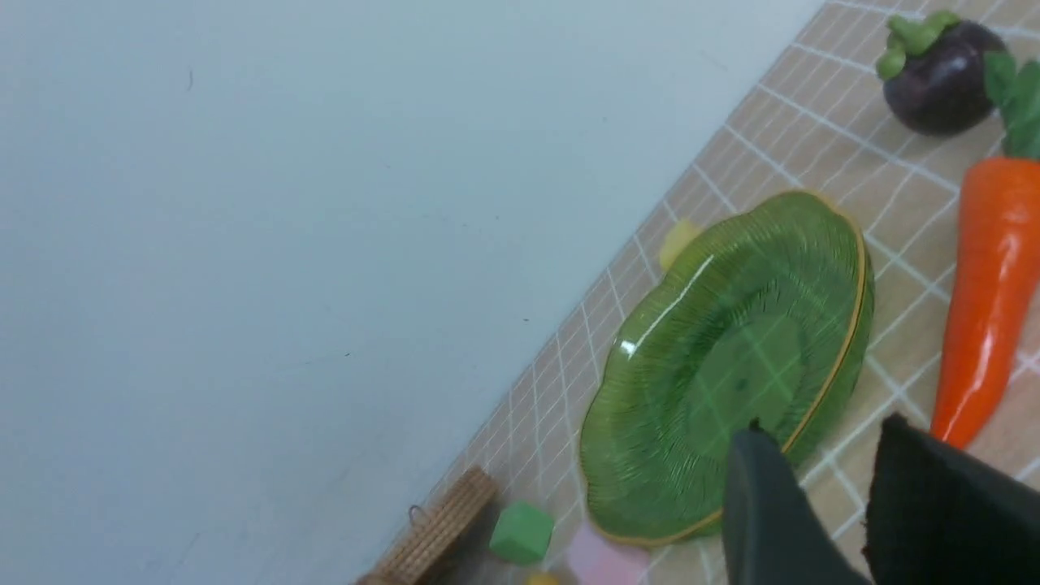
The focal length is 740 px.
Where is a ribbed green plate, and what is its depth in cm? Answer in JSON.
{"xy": [731, 326], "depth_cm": 52.5}
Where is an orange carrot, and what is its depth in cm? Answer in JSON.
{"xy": [987, 268], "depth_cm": 31.7}
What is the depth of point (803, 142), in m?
0.583
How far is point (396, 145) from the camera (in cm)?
74.9
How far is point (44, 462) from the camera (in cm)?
90.1
